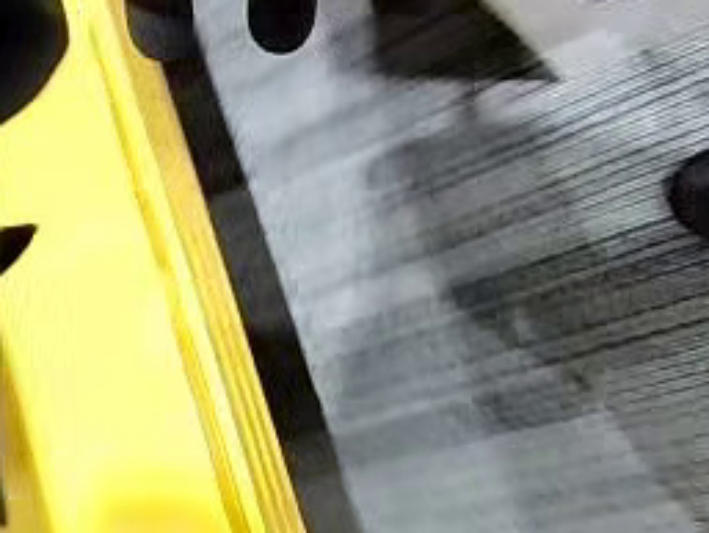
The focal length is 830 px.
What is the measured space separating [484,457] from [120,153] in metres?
0.338

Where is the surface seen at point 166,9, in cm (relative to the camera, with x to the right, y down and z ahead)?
(-3.8, -5.2, 16.2)

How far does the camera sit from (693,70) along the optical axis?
54.7cm

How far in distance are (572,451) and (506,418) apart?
0.151 feet

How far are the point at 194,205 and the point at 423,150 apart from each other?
0.187 metres

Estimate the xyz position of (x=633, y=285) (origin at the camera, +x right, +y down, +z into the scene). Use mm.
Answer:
(176, 11, 579)

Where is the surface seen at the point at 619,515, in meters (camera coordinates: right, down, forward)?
(0.168, 0.160, 0.599)

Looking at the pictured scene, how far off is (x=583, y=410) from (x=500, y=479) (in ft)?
0.253

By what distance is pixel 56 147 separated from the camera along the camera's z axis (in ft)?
1.556

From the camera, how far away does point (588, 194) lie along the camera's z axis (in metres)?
0.581

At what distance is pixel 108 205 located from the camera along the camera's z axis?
0.469 metres

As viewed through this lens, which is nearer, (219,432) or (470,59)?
(219,432)

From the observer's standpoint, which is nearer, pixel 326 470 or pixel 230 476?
pixel 230 476

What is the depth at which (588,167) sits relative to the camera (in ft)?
1.899

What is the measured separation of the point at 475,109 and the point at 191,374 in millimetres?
277

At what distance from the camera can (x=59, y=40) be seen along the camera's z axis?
0.196 feet

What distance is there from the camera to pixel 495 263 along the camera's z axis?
1.990ft

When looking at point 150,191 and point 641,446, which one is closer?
point 150,191

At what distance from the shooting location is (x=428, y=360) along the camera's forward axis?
0.630m

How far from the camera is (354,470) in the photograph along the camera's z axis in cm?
66.0

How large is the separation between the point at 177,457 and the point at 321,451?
210 mm
